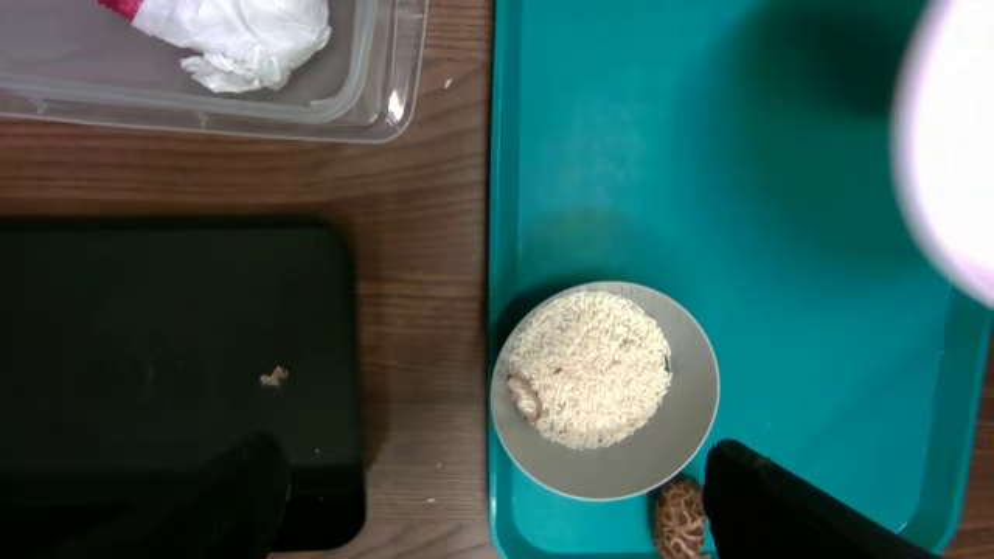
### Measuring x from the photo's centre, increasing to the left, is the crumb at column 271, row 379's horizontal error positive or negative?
Positive

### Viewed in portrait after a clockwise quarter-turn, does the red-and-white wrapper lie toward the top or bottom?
Top

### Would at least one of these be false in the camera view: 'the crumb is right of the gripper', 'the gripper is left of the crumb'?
Yes

